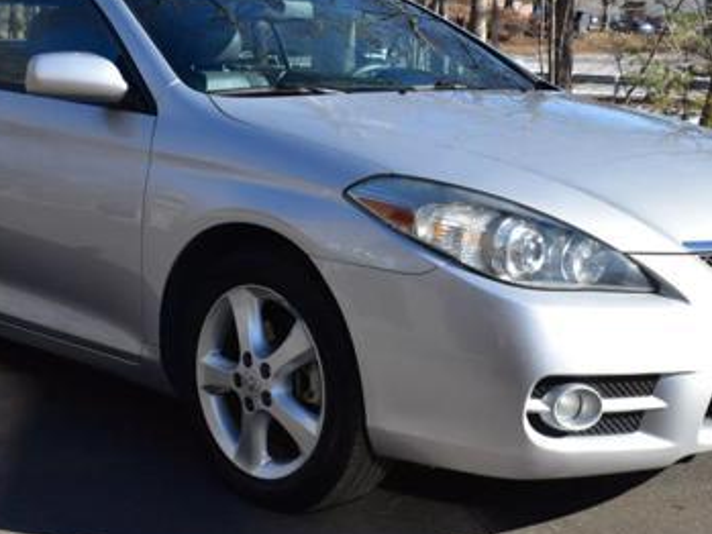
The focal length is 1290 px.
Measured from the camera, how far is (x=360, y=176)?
325cm

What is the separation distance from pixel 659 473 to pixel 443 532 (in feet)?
2.69

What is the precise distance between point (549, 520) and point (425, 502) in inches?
13.8

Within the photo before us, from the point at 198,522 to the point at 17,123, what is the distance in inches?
57.9

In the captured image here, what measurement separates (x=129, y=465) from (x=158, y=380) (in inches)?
12.9

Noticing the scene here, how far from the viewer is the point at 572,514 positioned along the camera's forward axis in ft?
11.9

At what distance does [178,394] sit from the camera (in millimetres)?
3759

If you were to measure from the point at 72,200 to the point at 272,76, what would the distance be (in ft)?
2.36

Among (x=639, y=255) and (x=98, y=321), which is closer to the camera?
(x=639, y=255)

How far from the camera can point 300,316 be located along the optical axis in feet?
10.9

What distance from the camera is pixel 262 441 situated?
355 centimetres

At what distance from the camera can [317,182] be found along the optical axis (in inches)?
130

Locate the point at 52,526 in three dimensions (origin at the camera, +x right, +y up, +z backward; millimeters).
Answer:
(-821, -702, -3485)

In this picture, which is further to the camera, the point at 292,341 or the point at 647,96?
the point at 647,96

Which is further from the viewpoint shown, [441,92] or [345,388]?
[441,92]

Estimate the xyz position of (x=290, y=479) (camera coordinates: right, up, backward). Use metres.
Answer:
(-0.17, -0.56, -3.43)

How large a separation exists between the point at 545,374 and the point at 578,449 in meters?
0.24

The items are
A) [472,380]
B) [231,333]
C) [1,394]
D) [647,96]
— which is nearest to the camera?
[472,380]

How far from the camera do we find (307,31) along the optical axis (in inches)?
169

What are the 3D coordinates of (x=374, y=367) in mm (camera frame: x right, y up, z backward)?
(45, -246, -3152)

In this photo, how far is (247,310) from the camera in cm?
347

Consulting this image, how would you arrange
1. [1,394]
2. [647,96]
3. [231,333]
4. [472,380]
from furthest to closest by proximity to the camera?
[647,96] > [1,394] > [231,333] > [472,380]

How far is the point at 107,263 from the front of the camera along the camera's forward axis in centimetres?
383
